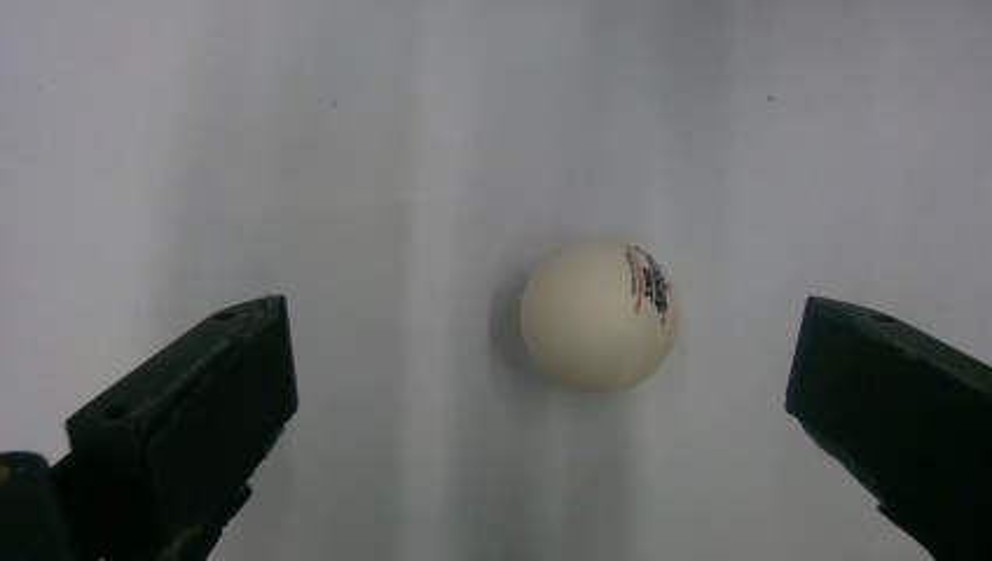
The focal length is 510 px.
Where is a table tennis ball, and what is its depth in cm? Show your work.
Position in the image: (597, 302)
Edge pixels: (520, 316), (677, 316)
Span in the image = 677 - 520 = 157 px
True span ~ 3.8 cm
Depth = focal length * true span / span in the image = 510 * 3.8 / 157 = 12.3 cm
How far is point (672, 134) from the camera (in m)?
0.158
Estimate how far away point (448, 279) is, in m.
0.160
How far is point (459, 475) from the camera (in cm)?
15.6
